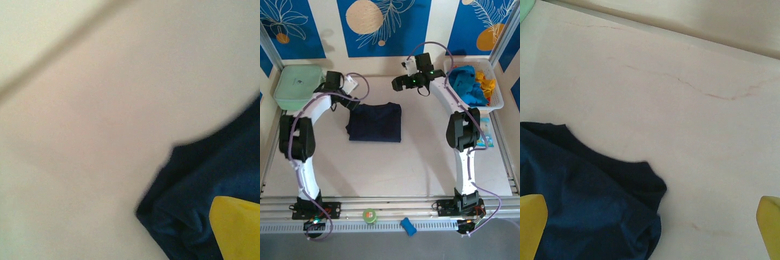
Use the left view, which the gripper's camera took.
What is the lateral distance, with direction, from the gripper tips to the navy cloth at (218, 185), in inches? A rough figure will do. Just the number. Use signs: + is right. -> 4
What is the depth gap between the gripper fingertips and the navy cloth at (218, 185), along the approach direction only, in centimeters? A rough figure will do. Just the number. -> 7
